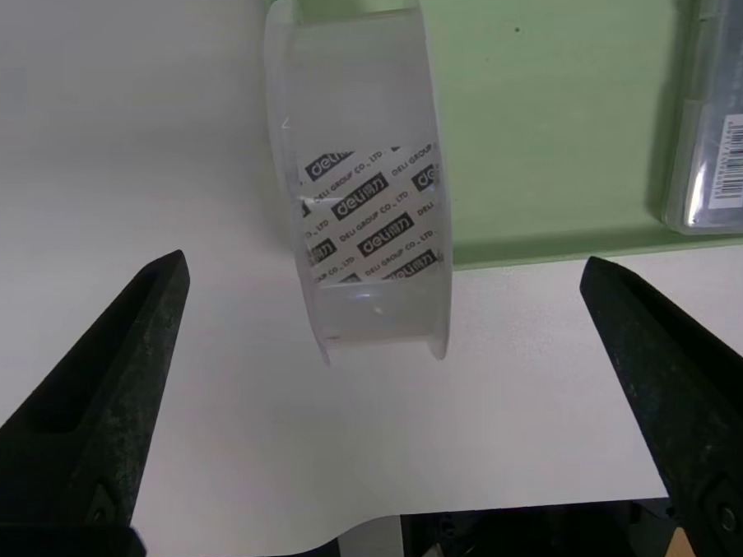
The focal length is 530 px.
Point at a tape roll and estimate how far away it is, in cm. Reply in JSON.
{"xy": [348, 71], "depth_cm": 11.6}
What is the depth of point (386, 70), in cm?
11.5
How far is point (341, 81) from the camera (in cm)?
11.5
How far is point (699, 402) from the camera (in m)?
0.082
